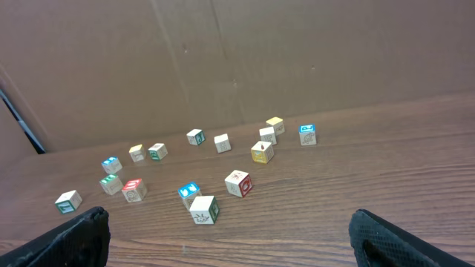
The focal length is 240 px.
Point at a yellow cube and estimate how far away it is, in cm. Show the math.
Location: (261, 150)
Opposite edges: (251, 152), (273, 152)
Size in pixels = 273 − 251 = 22 px
Actual size ≈ 4.1 cm
Depth = focal length × actual size / size in pixels = 240 × 4.1 / 22 = 44.7 cm
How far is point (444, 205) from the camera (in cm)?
28.2
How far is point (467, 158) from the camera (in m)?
0.34
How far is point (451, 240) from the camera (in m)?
0.25
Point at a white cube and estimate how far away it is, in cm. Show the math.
Location: (68, 202)
Opposite edges: (61, 194), (75, 209)
Size in pixels = √((75 − 61)² + (209 − 194)²) = 21 px
Actual size ≈ 4.2 cm
Depth = focal length × actual size / size in pixels = 240 × 4.2 / 21 = 48.0 cm
